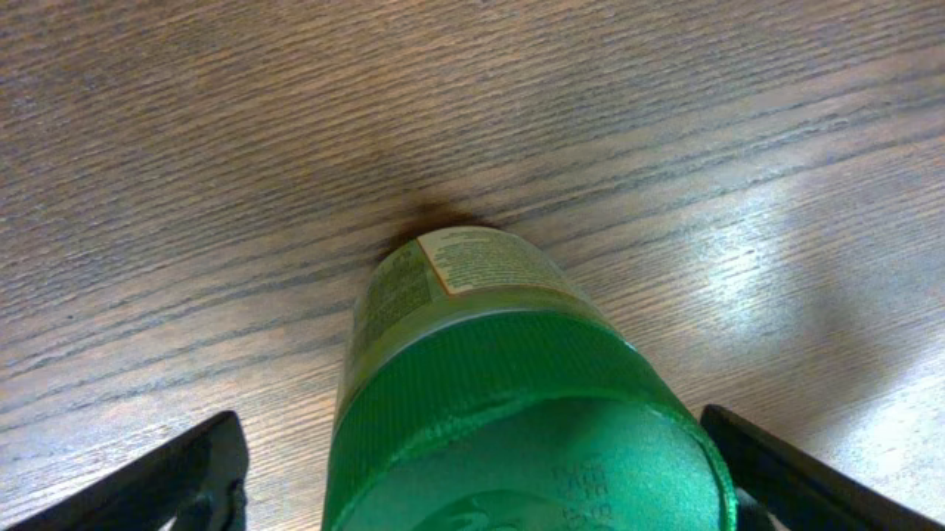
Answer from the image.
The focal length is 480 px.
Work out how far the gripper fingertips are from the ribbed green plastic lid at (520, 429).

approx. 0.036 metres

